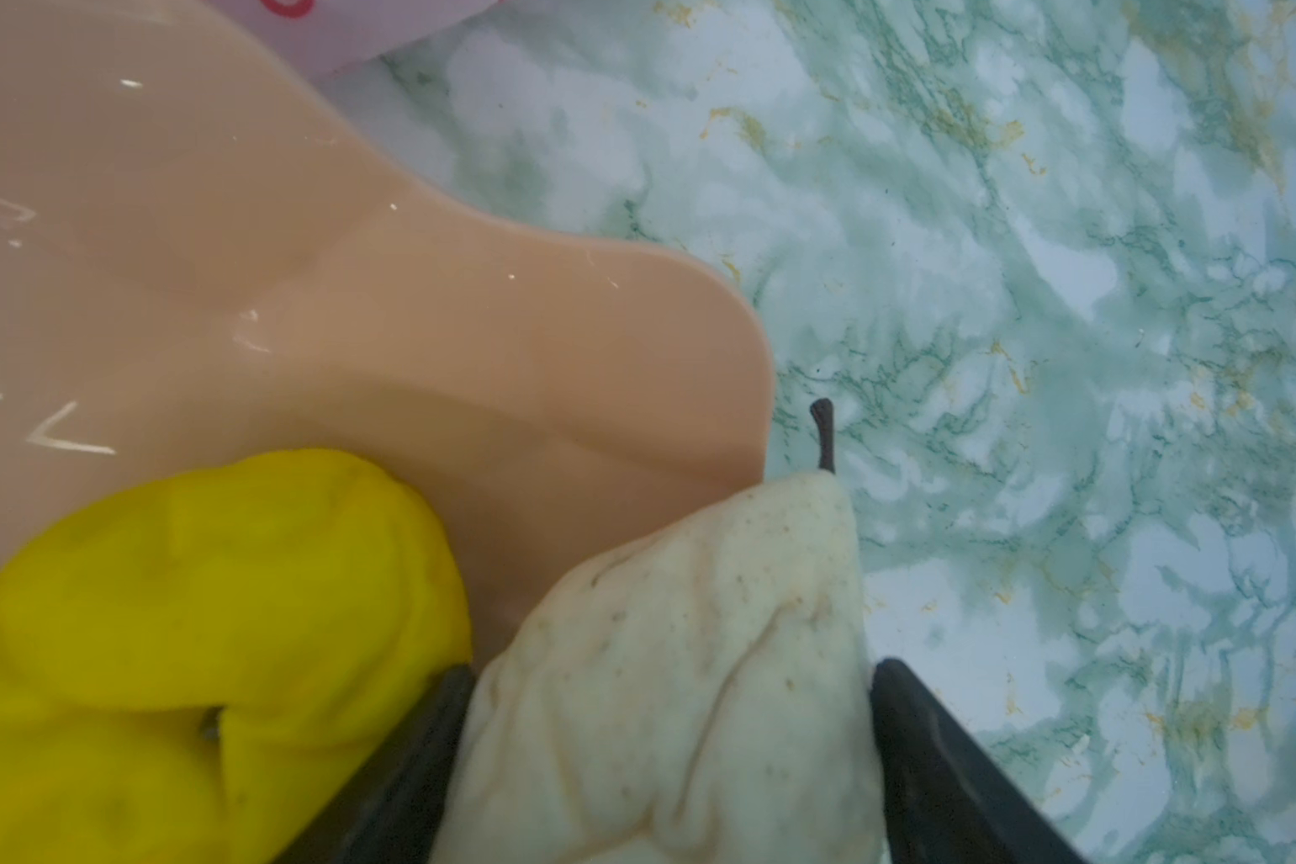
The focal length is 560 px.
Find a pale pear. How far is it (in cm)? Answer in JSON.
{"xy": [691, 711], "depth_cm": 7.4}
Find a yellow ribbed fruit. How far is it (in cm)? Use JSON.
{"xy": [193, 648], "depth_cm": 7.2}
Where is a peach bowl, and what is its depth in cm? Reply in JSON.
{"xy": [212, 273], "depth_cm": 10.0}
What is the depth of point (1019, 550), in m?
0.23
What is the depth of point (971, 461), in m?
0.22
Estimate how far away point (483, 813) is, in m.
0.07
